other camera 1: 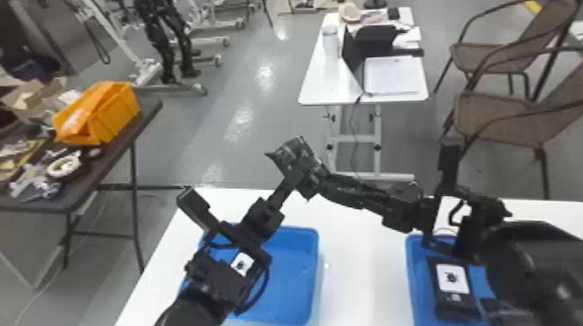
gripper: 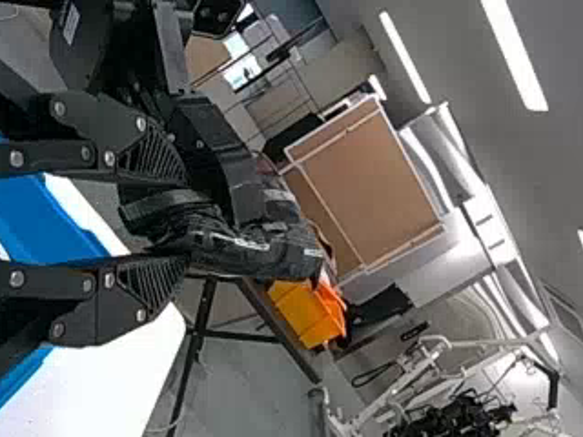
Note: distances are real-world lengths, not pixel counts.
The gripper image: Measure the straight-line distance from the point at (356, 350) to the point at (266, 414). About 2.39 metres.
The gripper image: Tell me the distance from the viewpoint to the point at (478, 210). About 4.44 metres.
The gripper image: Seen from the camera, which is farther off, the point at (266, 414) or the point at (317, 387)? The point at (317, 387).
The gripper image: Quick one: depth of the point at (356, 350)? About 4.71 metres.
